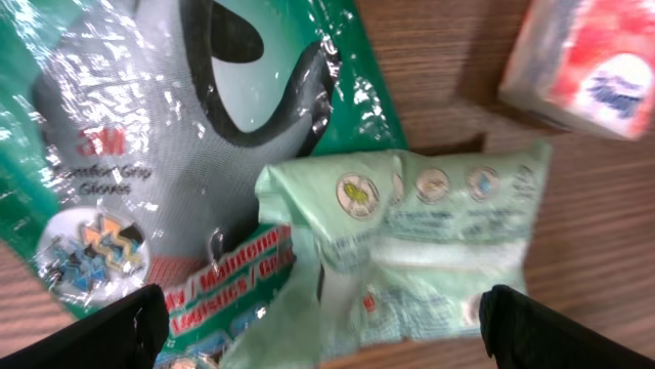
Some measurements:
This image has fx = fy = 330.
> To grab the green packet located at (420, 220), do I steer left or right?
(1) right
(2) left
(1)
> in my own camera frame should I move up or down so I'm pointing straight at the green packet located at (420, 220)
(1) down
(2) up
(2)
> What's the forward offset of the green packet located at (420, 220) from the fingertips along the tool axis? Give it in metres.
0.021 metres
